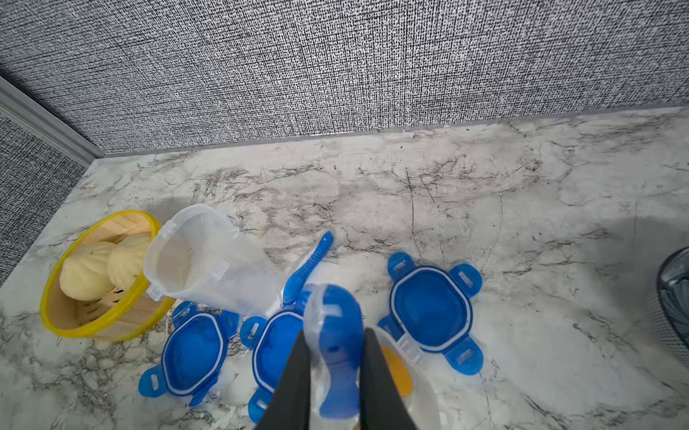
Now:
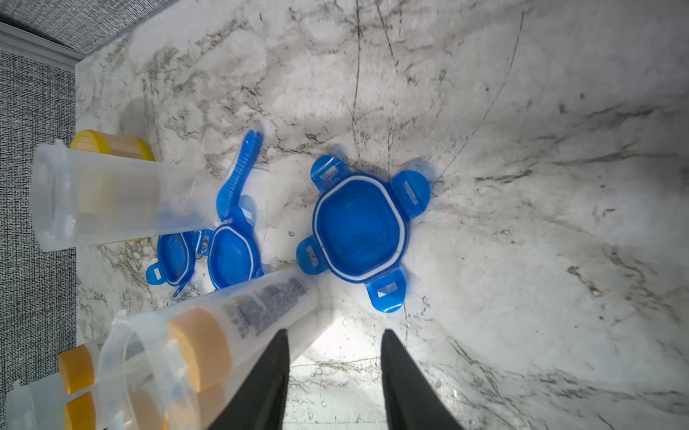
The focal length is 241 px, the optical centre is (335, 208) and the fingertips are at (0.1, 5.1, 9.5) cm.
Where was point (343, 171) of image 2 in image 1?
[410, 265]
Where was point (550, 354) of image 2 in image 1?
[590, 391]
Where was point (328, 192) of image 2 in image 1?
[402, 279]
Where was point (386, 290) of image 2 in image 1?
[463, 357]
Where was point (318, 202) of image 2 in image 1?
[393, 287]
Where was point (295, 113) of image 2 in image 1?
[365, 225]
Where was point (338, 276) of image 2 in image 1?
[419, 347]
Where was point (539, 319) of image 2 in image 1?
[573, 364]
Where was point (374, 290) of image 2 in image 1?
[452, 358]
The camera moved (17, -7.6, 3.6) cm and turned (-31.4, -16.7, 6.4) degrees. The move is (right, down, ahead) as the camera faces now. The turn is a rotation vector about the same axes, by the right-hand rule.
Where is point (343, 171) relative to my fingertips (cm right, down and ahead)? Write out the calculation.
Match in image 1: (410, 265)
Lens distortion: small
Corrected for the turn = (410, 265) rotated by (31.4, 16.7, -6.4) degrees = (503, 111)
Disparity in x = 503 − 343 = 160 px
Pixels from centre = 503 − 335 = 168 px
Depth = (focal length × move right − pixels from centre × move ahead) ÷ disparity = (241 × 17 − 168 × 3.6) ÷ 160 = (4097 − 604.8) ÷ 160 = 3492.2 ÷ 160 = 21.8 cm
Right of the camera ≈ 0.7 cm
Down from the camera ≈ -3.1 cm
From the fingertips = (right, down, depth) − fingertips = (0.7, -3.1, 21.8) − (0.1, 5.1, 9.5) = (0.6, -8.2, 12.3) cm
Is that point where the fingertips would close? no
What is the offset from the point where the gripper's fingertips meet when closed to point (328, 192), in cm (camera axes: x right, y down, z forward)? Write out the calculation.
Match in image 1: (402, 279)
Lens distortion: small
Corrected for the turn = (402, 279) rotated by (31.4, 16.7, -6.4) degrees = (489, 129)
Disparity in x = 489 − 328 = 161 px
Pixels from centre = 489 − 335 = 154 px
Depth = (focal length × move right − pixels from centre × move ahead) ÷ disparity = (241 × 17 − 154 × 3.6) ÷ 161 = (4097 − 554.4) ÷ 161 = 3542.6 ÷ 161 = 22.0 cm
Right of the camera = (x − centre x) × depth ÷ focal length = (328 − 335) × 22.0 ÷ 241 = -0.6 cm
Down from the camera = (y − centre y) × depth ÷ focal length = (192 − 208) × 22.0 ÷ 241 = -1.5 cm
From the fingertips = (right, down, depth) − fingertips = (-0.6, -1.5, 22.0) − (0.1, 5.1, 9.5) = (-0.7, -6.6, 12.5) cm
Is that point where the fingertips would close? no
